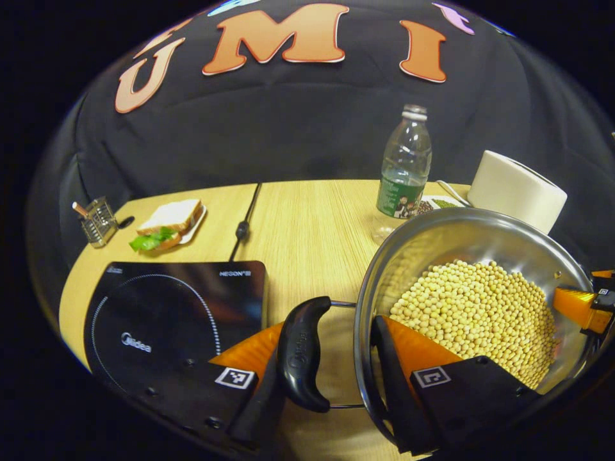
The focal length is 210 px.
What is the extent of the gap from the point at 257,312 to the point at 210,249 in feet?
0.61

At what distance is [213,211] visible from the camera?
410 millimetres

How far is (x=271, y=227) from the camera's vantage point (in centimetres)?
35.0

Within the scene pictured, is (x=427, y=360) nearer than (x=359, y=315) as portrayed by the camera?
Yes

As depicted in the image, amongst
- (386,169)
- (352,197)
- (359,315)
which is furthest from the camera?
(352,197)

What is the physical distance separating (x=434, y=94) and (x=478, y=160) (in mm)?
252

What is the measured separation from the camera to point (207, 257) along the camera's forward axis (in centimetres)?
28.9

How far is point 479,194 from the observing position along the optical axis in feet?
1.07

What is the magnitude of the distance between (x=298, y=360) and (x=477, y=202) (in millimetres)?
480

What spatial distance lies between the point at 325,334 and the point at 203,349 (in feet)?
0.41

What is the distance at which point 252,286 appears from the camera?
19.1cm

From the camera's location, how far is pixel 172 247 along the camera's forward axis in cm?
30.9

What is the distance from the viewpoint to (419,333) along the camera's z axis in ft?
0.32

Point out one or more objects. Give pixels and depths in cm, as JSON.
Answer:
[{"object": "cooktop", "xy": [172, 314], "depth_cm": 15.7}, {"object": "pot", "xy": [466, 223], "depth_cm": 17.1}, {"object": "counter", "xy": [306, 218], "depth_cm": 37.1}, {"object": "bottle", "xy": [405, 163], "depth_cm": 21.1}]

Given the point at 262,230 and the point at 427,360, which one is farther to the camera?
the point at 262,230

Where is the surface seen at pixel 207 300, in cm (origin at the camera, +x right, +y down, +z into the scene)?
(-10.0, 7.7, 17.4)

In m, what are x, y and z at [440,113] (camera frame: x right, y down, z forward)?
(0.330, -0.350, 0.363)

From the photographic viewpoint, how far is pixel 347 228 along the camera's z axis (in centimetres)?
34.0
